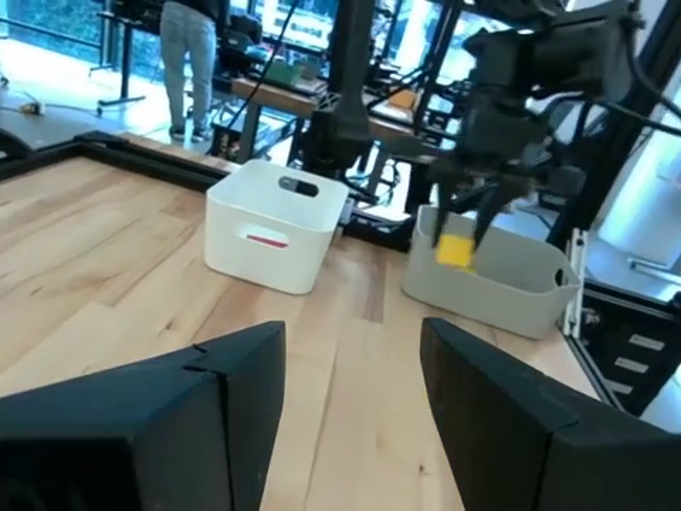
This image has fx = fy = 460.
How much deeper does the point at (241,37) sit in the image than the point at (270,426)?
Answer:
About 3284 mm.
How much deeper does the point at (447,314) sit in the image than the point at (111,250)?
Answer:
About 87 mm.
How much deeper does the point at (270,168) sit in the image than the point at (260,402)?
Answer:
About 558 mm.
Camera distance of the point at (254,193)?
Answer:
About 619 mm.
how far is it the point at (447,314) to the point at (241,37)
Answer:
About 3393 mm.
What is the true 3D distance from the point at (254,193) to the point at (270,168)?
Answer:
About 45 mm.
